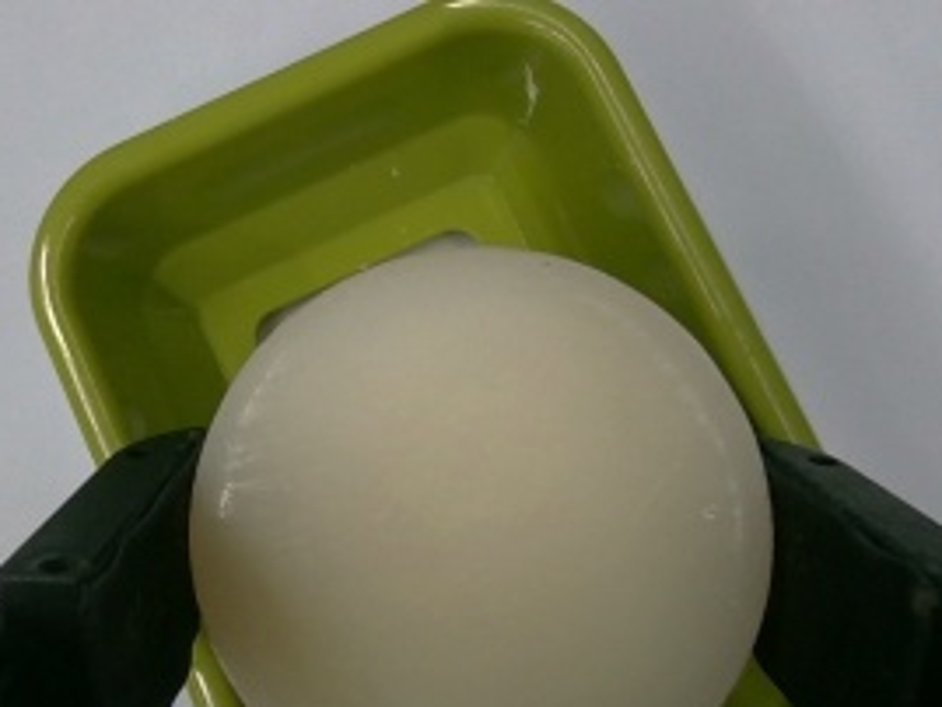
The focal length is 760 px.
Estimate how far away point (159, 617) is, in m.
0.07
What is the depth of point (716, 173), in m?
0.14
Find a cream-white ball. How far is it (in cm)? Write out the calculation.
Position in the image: (481, 540)
Edges: (194, 537), (768, 537)
Size in the image = 768 - 194 = 574 px
Actual size ~ 5.9 cm
Distance from the camera = focal length * actual size / size in the image = 760 * 5.9 / 574 = 7.8 cm
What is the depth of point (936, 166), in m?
0.14
